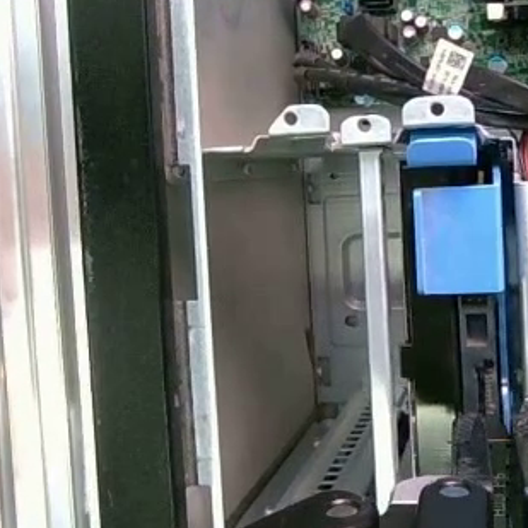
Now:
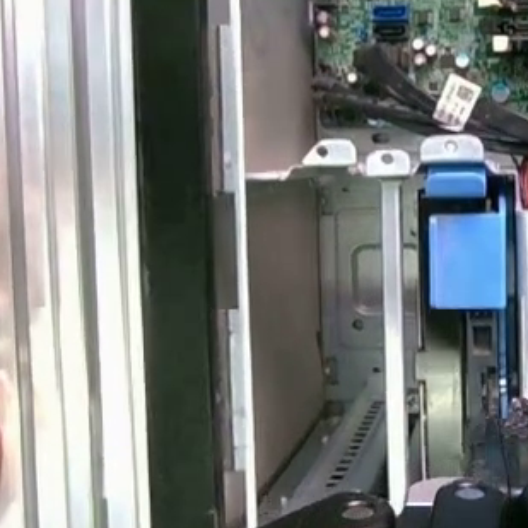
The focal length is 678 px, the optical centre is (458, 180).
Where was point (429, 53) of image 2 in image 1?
[419, 25]
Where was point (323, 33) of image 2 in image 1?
[305, 6]
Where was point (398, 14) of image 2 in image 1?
out of view
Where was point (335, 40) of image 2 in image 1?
[318, 14]
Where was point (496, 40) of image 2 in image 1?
[490, 8]
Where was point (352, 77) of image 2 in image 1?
[337, 54]
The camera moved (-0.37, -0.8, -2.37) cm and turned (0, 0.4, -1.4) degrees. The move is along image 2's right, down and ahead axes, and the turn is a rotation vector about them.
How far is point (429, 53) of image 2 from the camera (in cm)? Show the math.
Match in image 1: (419, 25)
Lens distortion: small
With the camera's turn undone = (419, 25) rotated by (0, -0.4, 1.4) degrees = (418, 24)
Parallax in y = 24 − 53 = -29 px
Pixels from centre = 24 − 180 = -156 px
Depth = (focal length × move down − pixels from centre × move ahead) ÷ parallax = (678 × (-0.8) − (-156) × (-2.37)) ÷ (-29) = (-542.4 − 369.72) ÷ (-29) = -912.12 ÷ (-29) = 31.5 cm
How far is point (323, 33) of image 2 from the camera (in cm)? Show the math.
Match in image 1: (305, 6)
Lens distortion: small
With the camera's turn undone = (305, 6) rotated by (0, -0.4, 1.4) degrees = (304, 2)
Parallax in y = 2 − 33 = -31 px
Pixels from centre = 2 − 180 = -178 px
Depth = (focal length × move down − pixels from centre × move ahead) ÷ parallax = (678 × (-0.8) − (-178) × (-2.37)) ÷ (-31) = (-542.4 − 421.86) ÷ (-31) = -964.26 ÷ (-31) = 31.1 cm
